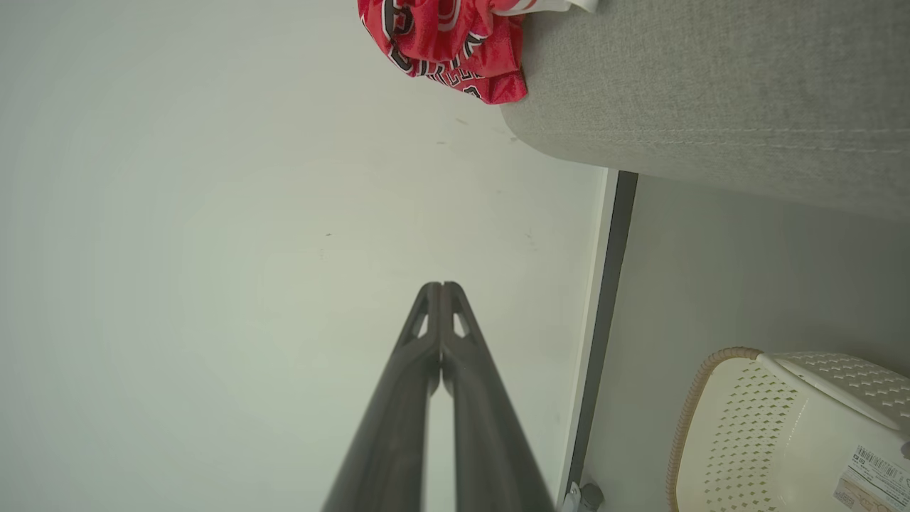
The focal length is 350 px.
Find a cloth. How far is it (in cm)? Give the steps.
Position in the image: (450, 43)
Opposite edges: (383, 52), (520, 52)
Size in pixels = 520 - 383 = 137 px
True size ~ 10.7 cm
Depth = focal length * true size / size in pixels = 350 * 10.7 / 137 = 27.3 cm
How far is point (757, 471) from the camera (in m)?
0.445
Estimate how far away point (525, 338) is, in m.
0.789
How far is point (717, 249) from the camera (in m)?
0.526
